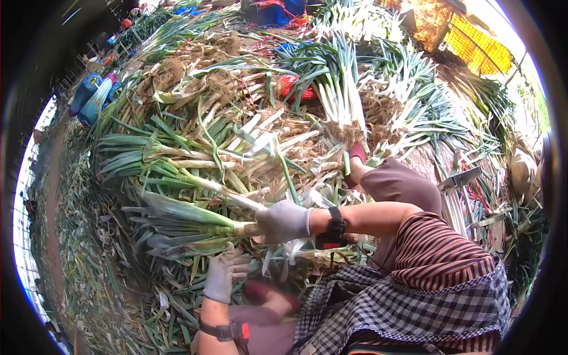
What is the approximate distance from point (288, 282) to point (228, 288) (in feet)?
1.543

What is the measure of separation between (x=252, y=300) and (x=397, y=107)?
1.208 metres

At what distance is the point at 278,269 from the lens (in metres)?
0.678

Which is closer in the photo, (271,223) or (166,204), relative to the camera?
(271,223)

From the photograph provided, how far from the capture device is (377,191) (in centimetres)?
53.6

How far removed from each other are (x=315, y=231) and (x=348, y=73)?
37.26 inches

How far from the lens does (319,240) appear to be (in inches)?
14.78

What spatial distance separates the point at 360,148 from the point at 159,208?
87.9 cm

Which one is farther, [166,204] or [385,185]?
[385,185]

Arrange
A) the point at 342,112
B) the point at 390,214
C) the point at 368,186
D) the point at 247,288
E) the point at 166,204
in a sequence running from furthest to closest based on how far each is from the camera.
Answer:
1. the point at 342,112
2. the point at 247,288
3. the point at 368,186
4. the point at 166,204
5. the point at 390,214

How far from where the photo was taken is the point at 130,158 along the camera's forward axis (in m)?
0.590

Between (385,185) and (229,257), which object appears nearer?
(229,257)

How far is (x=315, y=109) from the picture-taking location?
37.98 inches

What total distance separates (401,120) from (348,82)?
377mm

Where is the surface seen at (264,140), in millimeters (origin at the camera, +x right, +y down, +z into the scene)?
(-57, -146, 713)

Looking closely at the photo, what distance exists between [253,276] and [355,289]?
1.516 ft

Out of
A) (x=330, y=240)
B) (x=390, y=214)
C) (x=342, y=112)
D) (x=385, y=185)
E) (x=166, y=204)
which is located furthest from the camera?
(x=342, y=112)

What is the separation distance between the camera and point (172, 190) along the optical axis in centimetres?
62.9

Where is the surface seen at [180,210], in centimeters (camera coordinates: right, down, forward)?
(-24.9, 8.5, 41.0)

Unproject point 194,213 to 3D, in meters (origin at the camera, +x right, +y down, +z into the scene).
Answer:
(-0.207, 0.089, 0.405)

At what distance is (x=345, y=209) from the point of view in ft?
1.137

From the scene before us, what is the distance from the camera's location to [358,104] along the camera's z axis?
33.79 inches

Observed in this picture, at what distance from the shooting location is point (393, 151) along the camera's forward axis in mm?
822
